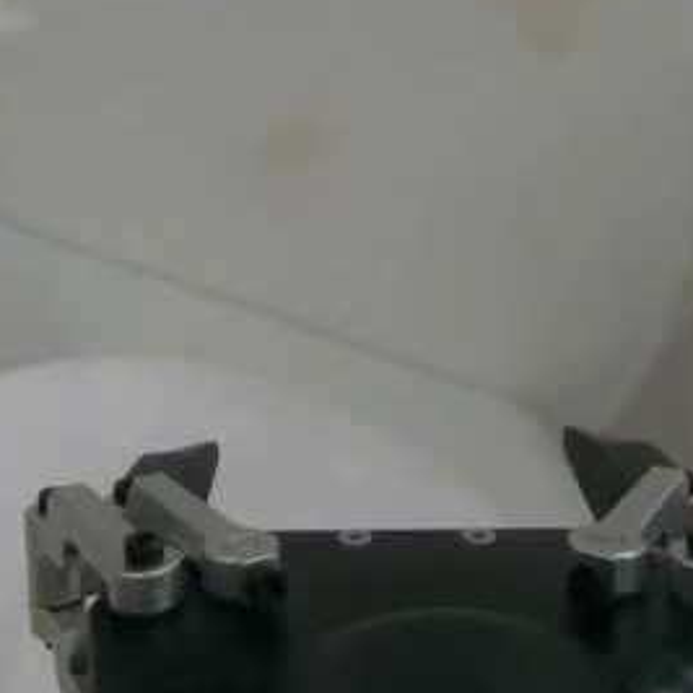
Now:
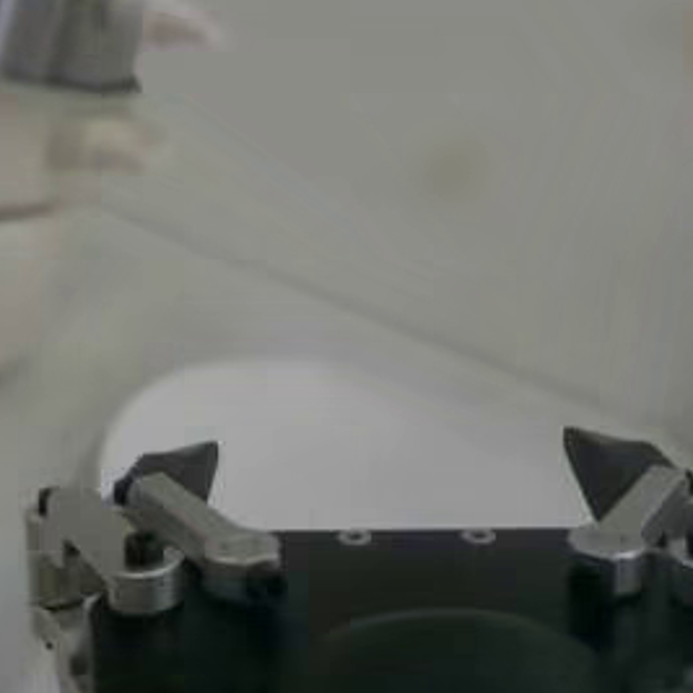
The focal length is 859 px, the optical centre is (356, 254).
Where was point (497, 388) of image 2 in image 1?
[351, 368]
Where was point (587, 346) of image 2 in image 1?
[442, 322]
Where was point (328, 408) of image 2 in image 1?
[163, 404]
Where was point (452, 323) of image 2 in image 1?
[309, 305]
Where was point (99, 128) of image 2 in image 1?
out of view
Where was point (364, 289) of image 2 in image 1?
[218, 275]
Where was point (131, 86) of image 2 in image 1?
out of view
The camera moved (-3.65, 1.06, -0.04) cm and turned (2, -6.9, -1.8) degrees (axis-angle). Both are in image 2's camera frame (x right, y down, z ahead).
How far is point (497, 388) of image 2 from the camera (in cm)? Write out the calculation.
Same point in image 1: (351, 368)
Lens distortion: small
Corrected for the turn = (351, 368) rotated by (-2, 6.9, 1.8) degrees = (451, 401)
Parallax in x = 451 - 497 = -46 px
Pixels from centre = 451 - 356 = 95 px
Depth = (focal length · move right - pixels from centre · move ahead) / parallax = (859 · (-3.65) - 95 · (-0.04)) / (-46) = (-3135.35 - (-3.8)) / (-46) = -3131.55 / (-46) = 68.1 cm
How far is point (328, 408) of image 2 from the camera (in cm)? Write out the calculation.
Same point in image 1: (163, 404)
Lens distortion: small
Corrected for the turn = (163, 404) rotated by (-2, 6.9, 1.8) degrees = (263, 427)
Parallax in x = 263 - 328 = -65 px
Pixels from centre = 263 - 356 = -93 px
Depth = (focal length · move right - pixels from centre · move ahead) / parallax = (859 · (-3.65) - (-93) · (-0.04)) / (-65) = (-3135.35 - 3.72) / (-65) = -3139.07 / (-65) = 48.3 cm
